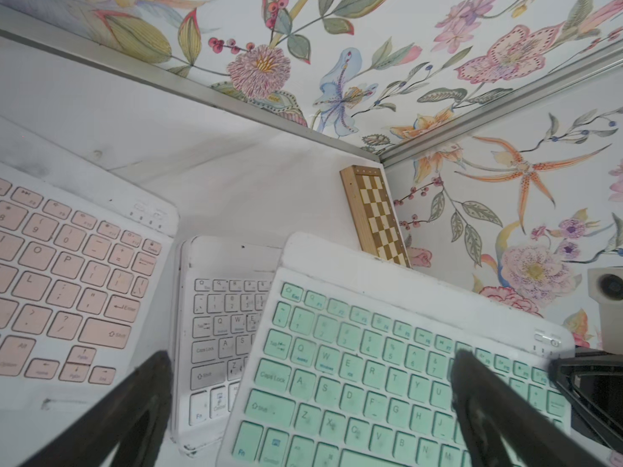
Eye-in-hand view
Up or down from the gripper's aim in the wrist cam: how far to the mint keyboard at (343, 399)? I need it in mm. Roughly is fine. Down: 75 millimeters
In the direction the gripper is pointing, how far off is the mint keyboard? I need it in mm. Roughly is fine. ~35 millimeters
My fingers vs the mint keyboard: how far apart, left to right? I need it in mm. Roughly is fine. Right: 17 millimeters
